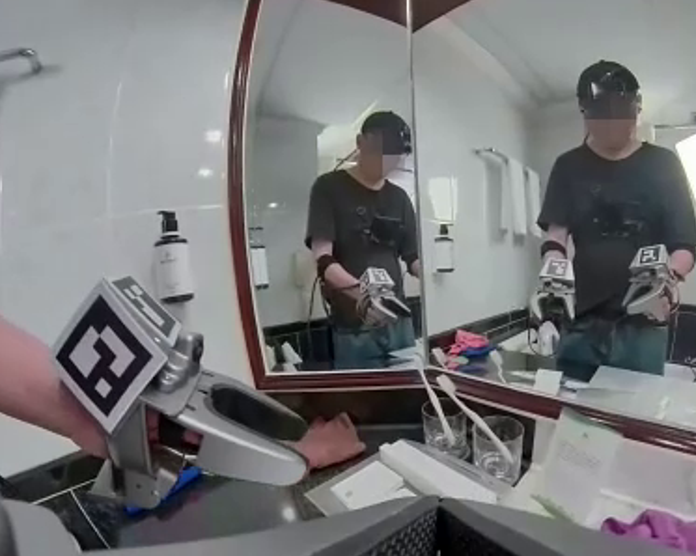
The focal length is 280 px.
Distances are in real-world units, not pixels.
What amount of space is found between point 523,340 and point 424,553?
5.133 ft

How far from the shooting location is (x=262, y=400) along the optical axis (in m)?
0.262

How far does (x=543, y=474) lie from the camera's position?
245 mm

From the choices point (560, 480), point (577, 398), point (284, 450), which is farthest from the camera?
point (577, 398)

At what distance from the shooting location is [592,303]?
68.5cm

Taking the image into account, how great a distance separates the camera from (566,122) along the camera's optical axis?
1337 millimetres

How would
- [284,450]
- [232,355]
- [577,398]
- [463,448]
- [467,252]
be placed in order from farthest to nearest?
[467,252], [232,355], [463,448], [577,398], [284,450]

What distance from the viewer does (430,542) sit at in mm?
69

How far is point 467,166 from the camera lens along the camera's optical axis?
3.638ft

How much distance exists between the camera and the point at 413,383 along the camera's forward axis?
0.519 meters

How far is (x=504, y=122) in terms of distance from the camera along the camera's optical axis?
1285 millimetres

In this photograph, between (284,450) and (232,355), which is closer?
(284,450)

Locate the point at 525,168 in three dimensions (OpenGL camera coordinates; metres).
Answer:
(0.849, 0.612, -1.255)

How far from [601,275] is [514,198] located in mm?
634

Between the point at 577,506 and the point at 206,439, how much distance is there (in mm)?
393

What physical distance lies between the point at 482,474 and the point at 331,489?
21.3 centimetres

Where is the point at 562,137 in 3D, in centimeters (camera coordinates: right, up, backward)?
(120.0, 95.3, -136.9)

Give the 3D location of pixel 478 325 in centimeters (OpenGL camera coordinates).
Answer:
(56.3, -19.3, -112.1)

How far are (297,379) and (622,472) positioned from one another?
0.622m

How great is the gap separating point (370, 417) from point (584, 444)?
43.3 centimetres

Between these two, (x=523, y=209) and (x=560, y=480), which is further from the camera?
(x=523, y=209)

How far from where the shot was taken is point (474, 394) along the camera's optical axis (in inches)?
16.09

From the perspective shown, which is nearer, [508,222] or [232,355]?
[232,355]
